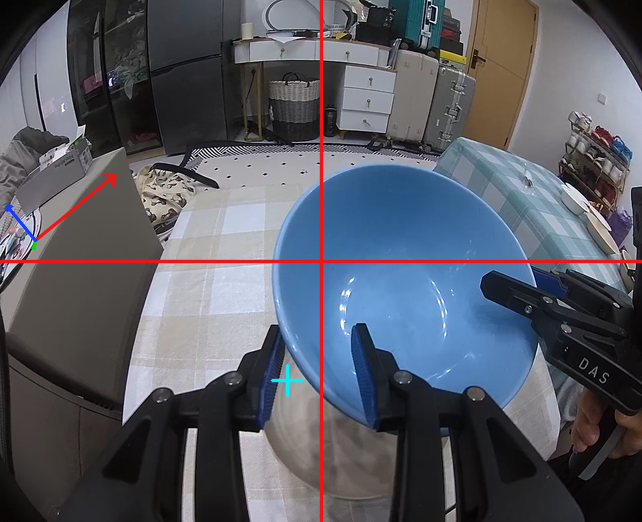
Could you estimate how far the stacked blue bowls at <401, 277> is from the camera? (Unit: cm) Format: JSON {"answer_cm": 19.1}
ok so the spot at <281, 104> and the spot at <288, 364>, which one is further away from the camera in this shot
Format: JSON {"answer": "spot at <281, 104>"}
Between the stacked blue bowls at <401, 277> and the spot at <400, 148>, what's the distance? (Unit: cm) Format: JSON {"answer_cm": 170.6}
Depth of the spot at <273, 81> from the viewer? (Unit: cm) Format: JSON {"answer_cm": 123.1}
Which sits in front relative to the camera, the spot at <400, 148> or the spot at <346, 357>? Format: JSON {"answer": "spot at <346, 357>"}
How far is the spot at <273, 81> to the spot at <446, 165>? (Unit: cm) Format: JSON {"answer_cm": 125.1}
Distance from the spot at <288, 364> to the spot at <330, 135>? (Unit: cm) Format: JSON {"answer_cm": 169.9}
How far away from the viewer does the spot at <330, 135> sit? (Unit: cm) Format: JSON {"answer_cm": 158.4}
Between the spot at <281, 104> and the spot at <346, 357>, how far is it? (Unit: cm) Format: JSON {"answer_cm": 163.0}
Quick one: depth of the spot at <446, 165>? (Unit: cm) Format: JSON {"answer_cm": 64.3}
